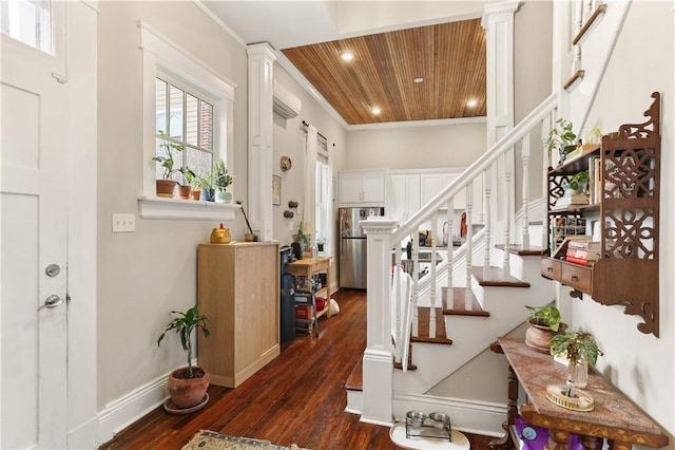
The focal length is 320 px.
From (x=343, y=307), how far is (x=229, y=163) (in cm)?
279

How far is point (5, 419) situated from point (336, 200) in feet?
17.0

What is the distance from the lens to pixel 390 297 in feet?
6.80

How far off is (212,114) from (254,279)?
1544mm

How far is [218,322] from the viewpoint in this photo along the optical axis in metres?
2.55

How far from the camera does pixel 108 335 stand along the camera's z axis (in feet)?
6.36

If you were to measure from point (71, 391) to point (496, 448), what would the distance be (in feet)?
7.61

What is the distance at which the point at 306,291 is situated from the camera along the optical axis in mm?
3715

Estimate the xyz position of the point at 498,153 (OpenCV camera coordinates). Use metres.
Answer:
(1.05, -0.47, 2.12)

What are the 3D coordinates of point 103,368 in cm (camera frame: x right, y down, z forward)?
(-138, 84, 191)

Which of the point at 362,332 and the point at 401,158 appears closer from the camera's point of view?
the point at 362,332

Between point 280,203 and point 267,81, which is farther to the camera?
point 280,203

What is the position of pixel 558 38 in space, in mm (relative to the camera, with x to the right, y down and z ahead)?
(1303, -1098, 1914)

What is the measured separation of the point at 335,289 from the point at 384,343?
3.99 metres

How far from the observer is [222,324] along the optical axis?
8.32 feet

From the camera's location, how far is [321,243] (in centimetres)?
540

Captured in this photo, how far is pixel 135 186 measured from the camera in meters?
2.12

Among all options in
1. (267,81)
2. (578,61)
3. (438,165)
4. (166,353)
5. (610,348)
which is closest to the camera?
(610,348)

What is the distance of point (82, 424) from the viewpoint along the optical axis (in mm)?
1745

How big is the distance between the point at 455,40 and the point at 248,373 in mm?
3797

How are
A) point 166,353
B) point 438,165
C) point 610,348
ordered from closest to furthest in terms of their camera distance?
point 610,348 < point 166,353 < point 438,165

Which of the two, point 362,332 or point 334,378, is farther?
point 362,332

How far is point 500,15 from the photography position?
274 cm
